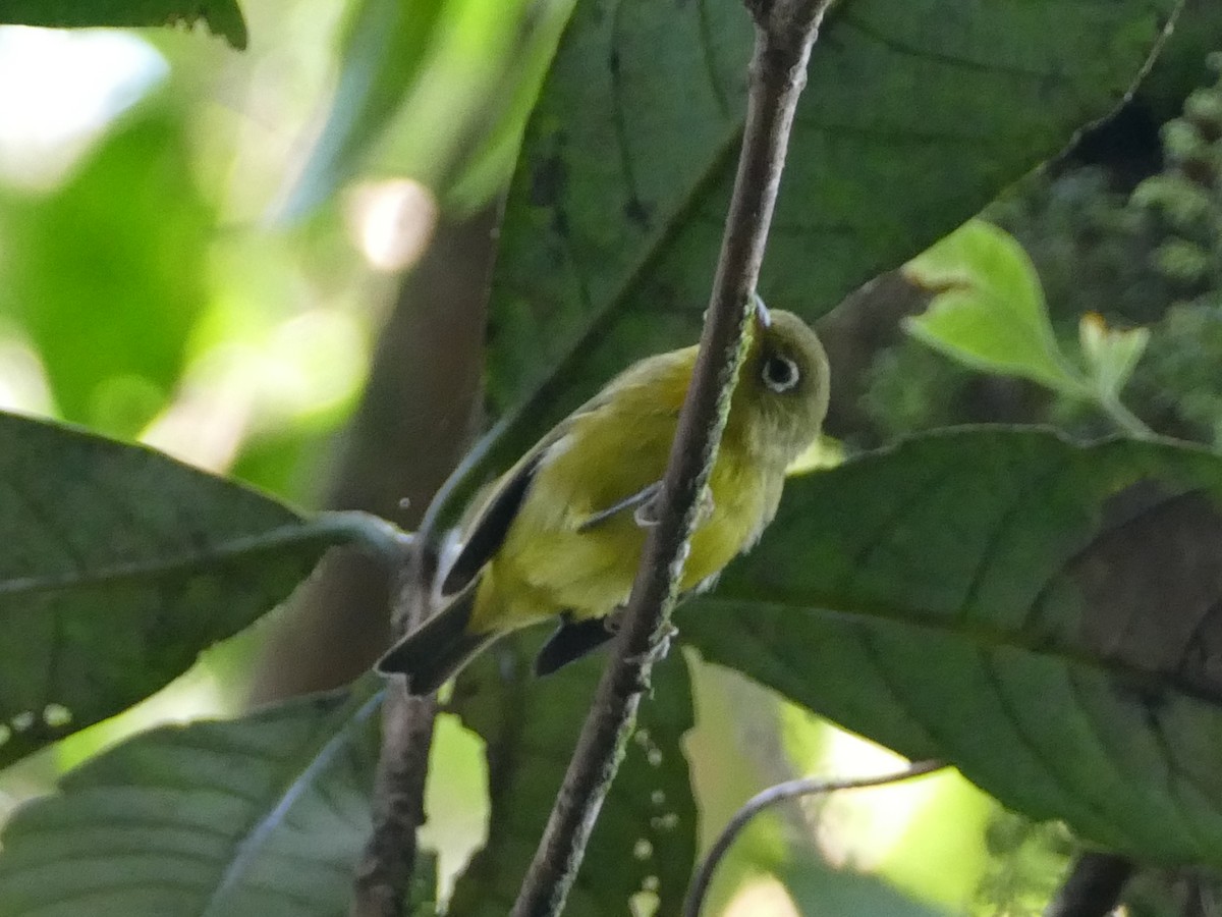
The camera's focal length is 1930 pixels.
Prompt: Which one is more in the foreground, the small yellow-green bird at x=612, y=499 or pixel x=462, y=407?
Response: small yellow-green bird at x=612, y=499

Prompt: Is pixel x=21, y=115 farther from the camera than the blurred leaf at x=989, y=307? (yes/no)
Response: yes

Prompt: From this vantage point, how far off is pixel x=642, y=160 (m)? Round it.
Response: 0.31

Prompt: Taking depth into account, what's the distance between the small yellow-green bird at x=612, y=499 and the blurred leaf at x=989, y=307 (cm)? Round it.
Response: 7

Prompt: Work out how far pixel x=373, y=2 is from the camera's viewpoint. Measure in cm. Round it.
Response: 36

